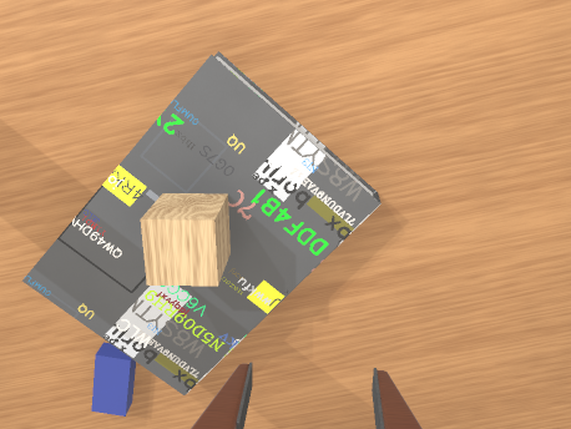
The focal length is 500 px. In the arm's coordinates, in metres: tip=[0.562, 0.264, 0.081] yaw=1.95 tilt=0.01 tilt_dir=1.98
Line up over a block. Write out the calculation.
Block: pixel (186, 240)
Going straight down, the gripper lands at: (317, 199)
Offset right in the image: about -0.061 m
Offset up in the image: about -0.010 m
Image right, in the arm's axes = (cos(yaw), sin(yaw)) = (cos(1.95), sin(1.95)) = (-0.370, 0.929)
Image up, in the arm's axes = (-sin(yaw), cos(yaw)) = (-0.929, -0.370)
Move = offset right * image right + offset up * image up = -0.061 * (-0.370, 0.929) + (-0.010) * (-0.929, -0.370) = (0.032, -0.053) m
New position = tip + move = (0.562, 0.264) + (0.032, -0.053) = (0.594, 0.211) m
Length of the move = sqrt(0.032^2 + (-0.053)^2) = 0.062 m
Lined up to begin with (within 0.02 m)? 0.062 >= 0.02, so no
